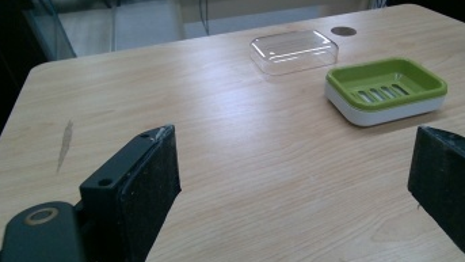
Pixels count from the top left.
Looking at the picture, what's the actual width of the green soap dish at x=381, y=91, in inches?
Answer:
5.3 inches
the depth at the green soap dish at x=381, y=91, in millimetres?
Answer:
388 millimetres
